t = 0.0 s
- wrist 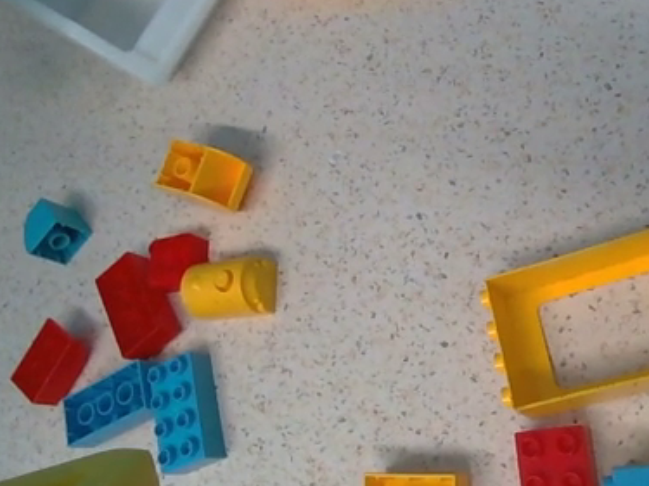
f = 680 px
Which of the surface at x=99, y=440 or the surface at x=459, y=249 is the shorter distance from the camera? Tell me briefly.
The closer one is the surface at x=459, y=249.
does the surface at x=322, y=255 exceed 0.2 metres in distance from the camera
yes
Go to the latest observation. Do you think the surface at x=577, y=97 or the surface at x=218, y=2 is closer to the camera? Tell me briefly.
Going with the surface at x=577, y=97.
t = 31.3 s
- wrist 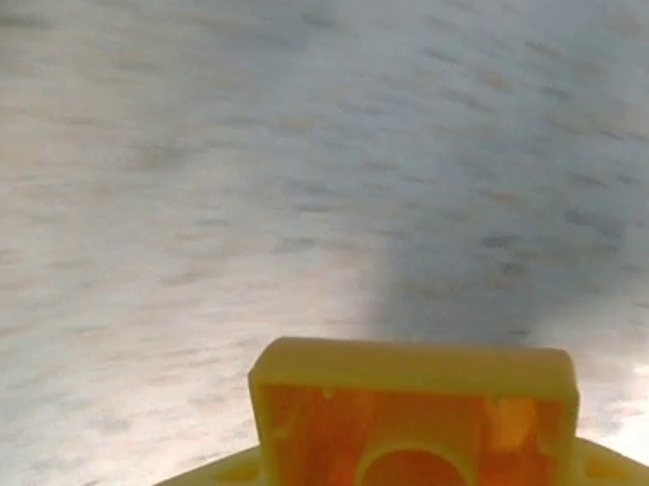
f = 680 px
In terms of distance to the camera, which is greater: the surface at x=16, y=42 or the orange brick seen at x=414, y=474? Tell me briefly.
The surface at x=16, y=42 is deeper.
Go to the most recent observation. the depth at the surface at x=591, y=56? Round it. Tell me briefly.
I'd say 0.10 metres.
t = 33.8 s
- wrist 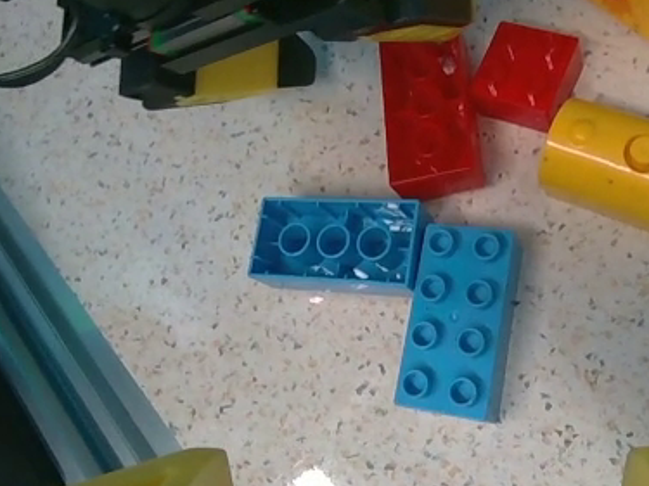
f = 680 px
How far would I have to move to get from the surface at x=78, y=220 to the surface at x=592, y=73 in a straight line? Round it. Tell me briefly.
I get 0.24 metres.
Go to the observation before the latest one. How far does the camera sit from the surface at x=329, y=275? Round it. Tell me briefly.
Roughly 0.13 metres from the viewpoint.
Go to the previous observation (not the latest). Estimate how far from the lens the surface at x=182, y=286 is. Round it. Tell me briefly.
Around 0.14 metres.
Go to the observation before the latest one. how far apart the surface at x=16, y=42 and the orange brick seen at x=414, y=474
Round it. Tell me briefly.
roughly 0.12 metres
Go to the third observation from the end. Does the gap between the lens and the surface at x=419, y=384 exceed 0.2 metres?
yes
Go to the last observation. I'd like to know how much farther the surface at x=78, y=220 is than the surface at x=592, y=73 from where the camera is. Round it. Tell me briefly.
By about 0.09 metres.
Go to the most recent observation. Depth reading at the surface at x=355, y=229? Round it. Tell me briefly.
Somewhere near 0.25 metres.
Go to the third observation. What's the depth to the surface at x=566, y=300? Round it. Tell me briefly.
Maybe 0.23 metres.
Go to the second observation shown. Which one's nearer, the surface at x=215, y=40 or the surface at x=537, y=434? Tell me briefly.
The surface at x=537, y=434 is nearer the lens.
